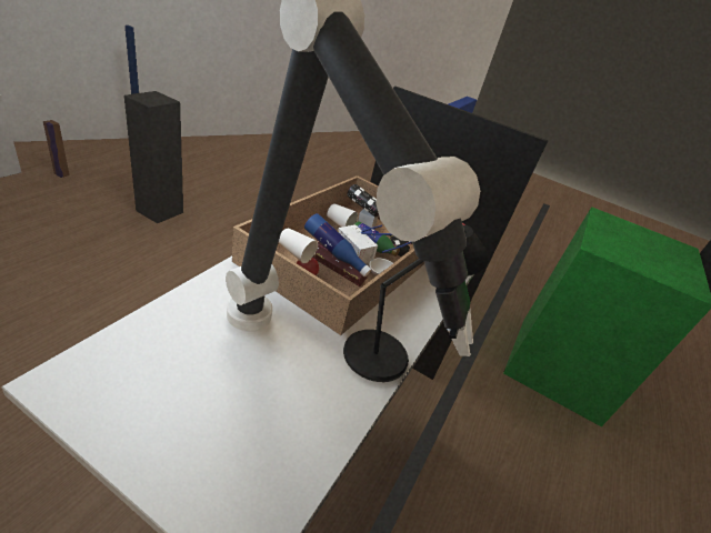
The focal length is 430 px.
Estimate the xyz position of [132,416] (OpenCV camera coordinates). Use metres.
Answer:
(-0.420, 0.284, 0.812)

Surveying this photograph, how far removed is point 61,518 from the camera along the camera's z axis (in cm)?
146.3

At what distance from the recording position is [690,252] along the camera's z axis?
2.16 meters

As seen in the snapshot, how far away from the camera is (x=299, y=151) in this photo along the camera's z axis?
0.75 metres

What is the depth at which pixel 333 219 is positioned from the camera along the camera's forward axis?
4.894ft

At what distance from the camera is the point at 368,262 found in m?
1.36

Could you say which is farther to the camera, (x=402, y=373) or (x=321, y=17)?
(x=402, y=373)

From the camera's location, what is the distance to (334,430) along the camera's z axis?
34.55 inches

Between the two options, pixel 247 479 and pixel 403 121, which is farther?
pixel 247 479

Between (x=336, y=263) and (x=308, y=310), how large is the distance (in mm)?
196

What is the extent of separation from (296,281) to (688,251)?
83.09 inches

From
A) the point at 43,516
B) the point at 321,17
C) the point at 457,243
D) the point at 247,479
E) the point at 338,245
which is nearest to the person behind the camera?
the point at 457,243

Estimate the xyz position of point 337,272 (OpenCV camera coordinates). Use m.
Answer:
(-0.055, 0.018, 1.295)

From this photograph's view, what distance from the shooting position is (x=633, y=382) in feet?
6.84

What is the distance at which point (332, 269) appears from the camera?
4.259 ft

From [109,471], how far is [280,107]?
26.62 inches

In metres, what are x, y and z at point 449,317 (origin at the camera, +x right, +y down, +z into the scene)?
(0.122, 0.066, 0.560)

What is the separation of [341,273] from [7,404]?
1529 millimetres

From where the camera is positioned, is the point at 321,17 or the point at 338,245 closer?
the point at 321,17

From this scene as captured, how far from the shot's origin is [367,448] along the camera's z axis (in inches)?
75.01

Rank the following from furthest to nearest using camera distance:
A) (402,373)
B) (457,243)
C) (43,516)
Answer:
(43,516), (402,373), (457,243)

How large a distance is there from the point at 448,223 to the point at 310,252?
752mm

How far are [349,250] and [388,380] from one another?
396 millimetres
